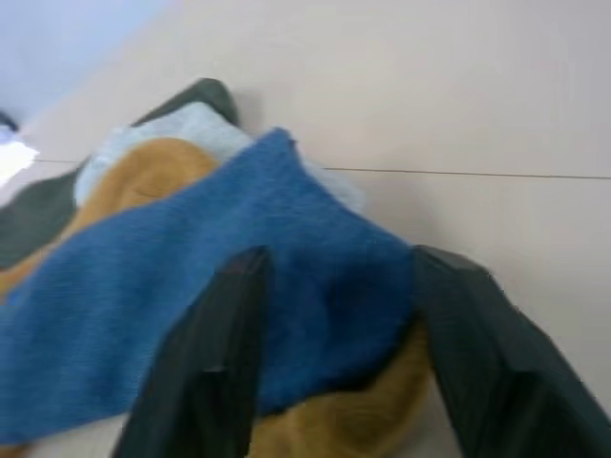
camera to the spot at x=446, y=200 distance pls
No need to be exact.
about 12 centimetres
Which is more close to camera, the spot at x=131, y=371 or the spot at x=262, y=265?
the spot at x=262, y=265
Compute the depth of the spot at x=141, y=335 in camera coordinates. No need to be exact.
about 12 centimetres
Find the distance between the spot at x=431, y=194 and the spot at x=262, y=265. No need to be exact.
about 7 centimetres
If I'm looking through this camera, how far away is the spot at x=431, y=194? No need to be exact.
about 13 centimetres
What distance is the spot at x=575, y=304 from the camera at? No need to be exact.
about 9 centimetres
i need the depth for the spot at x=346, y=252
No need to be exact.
about 10 centimetres
